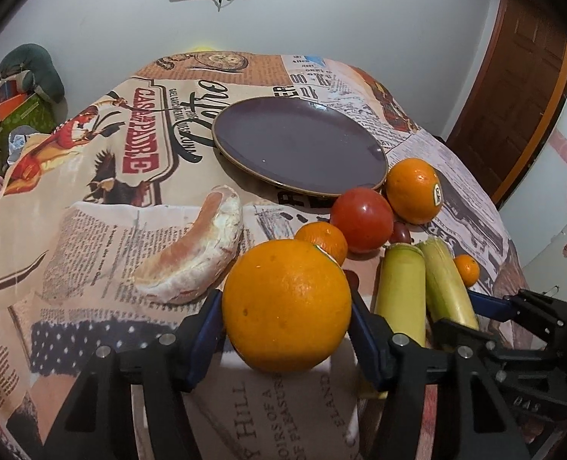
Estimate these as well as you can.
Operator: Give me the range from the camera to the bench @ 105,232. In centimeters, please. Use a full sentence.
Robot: From where the picture was taken, the bench @ 105,232 is about 14.3 centimeters away.
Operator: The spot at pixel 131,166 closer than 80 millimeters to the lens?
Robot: no
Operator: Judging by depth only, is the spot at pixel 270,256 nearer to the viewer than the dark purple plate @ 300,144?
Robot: yes
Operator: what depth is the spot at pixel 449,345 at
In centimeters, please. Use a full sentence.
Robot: The distance between the lens and the spot at pixel 449,345 is 11.2 centimeters.
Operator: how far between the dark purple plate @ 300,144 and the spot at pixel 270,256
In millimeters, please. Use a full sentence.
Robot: The vector from the dark purple plate @ 300,144 to the spot at pixel 270,256 has a length of 184 millimeters.
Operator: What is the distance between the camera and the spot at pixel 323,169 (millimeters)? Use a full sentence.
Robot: The estimated depth of the spot at pixel 323,169 from the camera is 223 millimeters.
